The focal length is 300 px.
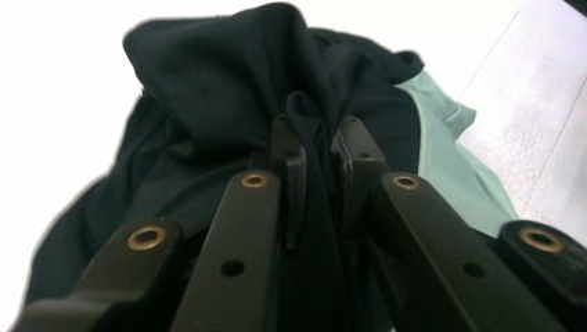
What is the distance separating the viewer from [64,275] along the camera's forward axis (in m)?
0.138

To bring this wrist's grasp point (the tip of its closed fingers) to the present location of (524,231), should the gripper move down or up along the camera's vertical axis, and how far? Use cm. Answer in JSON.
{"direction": "down", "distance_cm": 1.9}

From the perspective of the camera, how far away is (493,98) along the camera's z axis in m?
0.268

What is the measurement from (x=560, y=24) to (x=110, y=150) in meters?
0.437

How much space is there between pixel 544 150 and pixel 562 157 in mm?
18

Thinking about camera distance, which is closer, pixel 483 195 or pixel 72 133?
pixel 72 133

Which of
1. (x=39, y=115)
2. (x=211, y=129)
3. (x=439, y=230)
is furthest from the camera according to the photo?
(x=39, y=115)

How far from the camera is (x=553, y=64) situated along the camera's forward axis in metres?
0.295

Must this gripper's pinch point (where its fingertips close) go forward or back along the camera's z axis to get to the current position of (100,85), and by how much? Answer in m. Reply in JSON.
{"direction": "forward", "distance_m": 0.094}

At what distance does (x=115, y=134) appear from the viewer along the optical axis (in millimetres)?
194

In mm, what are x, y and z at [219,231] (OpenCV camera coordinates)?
(-15, 14, 62)

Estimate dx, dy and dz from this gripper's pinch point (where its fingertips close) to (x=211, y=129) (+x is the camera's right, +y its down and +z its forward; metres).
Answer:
(-0.038, -0.010, 0.015)

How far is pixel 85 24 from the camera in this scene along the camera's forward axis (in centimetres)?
21.5

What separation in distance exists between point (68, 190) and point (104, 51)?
0.329ft

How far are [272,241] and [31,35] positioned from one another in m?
0.250

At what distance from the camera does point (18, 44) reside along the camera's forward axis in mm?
201

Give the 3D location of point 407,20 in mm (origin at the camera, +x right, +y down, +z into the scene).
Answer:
(104, -134, 273)

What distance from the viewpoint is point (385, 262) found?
73 mm

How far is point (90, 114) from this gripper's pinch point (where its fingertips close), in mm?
165

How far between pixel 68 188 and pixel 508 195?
31.5 cm

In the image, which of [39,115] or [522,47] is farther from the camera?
[522,47]

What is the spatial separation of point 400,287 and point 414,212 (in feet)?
0.056

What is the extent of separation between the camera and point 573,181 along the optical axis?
259mm

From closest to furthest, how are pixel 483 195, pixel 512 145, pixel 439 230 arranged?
1. pixel 439 230
2. pixel 483 195
3. pixel 512 145

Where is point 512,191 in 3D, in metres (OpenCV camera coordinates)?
(0.178, 0.021, 0.243)

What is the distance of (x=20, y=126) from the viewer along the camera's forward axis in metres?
0.185

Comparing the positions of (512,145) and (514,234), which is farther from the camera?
(512,145)
